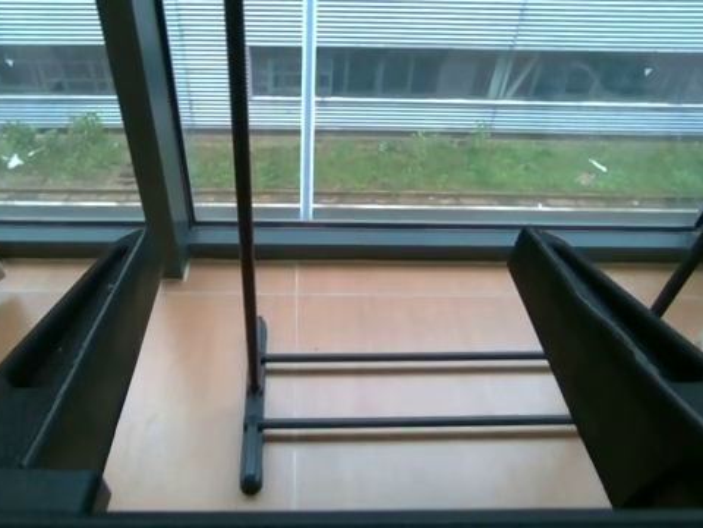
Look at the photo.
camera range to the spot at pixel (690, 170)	141.7 centimeters
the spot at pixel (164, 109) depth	107.2 centimeters
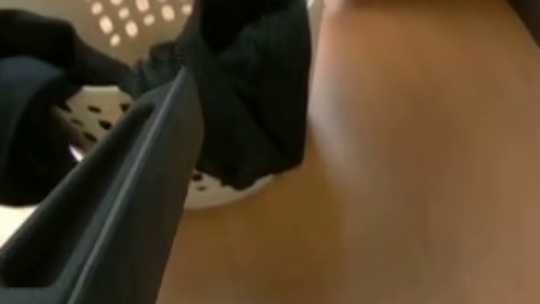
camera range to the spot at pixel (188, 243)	84.3 centimeters
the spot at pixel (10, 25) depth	60.7 centimeters
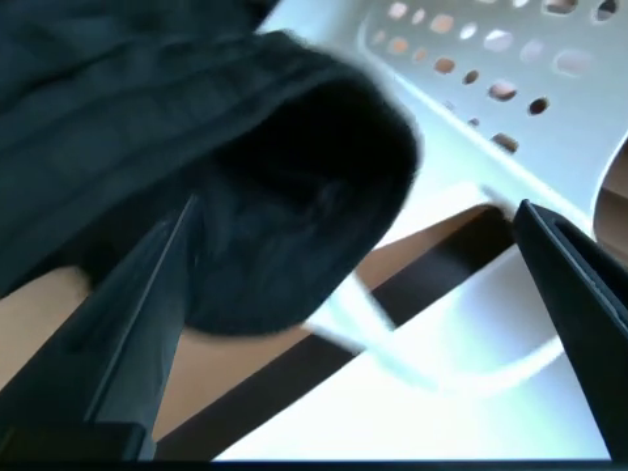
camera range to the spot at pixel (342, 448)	58.9 centimeters
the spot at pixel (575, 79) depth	26.7 centimeters
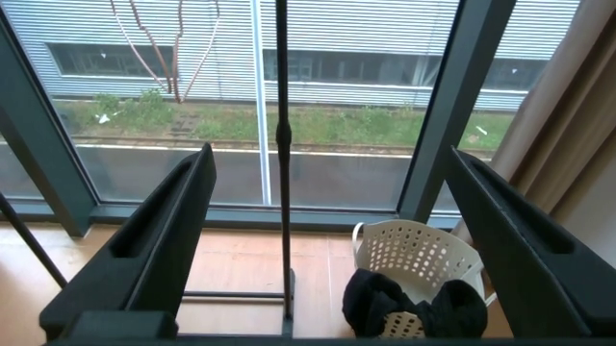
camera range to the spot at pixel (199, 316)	115.9 centimeters
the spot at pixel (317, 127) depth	121.5 centimeters
